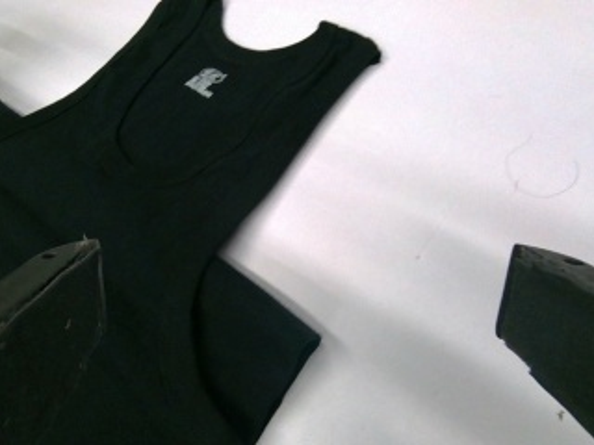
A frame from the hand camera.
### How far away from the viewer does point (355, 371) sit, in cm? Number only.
18.2

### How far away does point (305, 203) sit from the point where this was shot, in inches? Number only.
9.0

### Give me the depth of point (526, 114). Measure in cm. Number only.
22.6

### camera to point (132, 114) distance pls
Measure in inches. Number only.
11.5

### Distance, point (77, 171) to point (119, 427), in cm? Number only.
17.9

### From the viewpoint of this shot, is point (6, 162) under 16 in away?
yes

